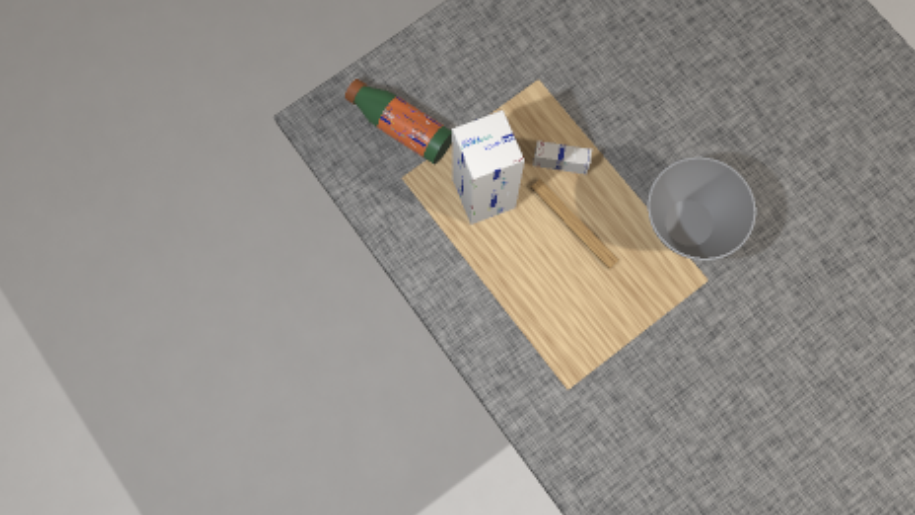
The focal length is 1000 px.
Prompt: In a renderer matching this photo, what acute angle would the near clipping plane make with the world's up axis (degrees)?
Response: About 76°.

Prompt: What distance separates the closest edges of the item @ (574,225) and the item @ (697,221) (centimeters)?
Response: About 6 centimetres.

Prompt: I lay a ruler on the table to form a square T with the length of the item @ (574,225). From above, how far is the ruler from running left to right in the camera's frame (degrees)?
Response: About 42°.

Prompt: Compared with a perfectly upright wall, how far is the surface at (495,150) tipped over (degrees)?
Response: About 90°.

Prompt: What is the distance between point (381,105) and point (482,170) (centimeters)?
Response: About 22 centimetres.

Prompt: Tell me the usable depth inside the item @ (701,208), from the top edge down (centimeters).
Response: About 6 centimetres.

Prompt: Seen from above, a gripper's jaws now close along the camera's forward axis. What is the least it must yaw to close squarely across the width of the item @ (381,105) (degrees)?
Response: About 34°.

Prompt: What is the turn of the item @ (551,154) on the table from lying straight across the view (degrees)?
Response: About 10°.

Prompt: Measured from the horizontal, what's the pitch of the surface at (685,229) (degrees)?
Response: About 1°.

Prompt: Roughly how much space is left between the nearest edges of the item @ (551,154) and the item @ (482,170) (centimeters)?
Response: About 4 centimetres.

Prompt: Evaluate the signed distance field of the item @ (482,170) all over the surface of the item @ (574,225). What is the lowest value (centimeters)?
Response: About 3 centimetres.

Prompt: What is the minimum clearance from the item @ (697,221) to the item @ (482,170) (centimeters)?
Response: About 15 centimetres.

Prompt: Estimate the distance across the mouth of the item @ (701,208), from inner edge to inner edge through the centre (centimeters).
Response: About 12 centimetres.

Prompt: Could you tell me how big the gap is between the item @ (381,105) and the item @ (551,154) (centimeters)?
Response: About 10 centimetres.

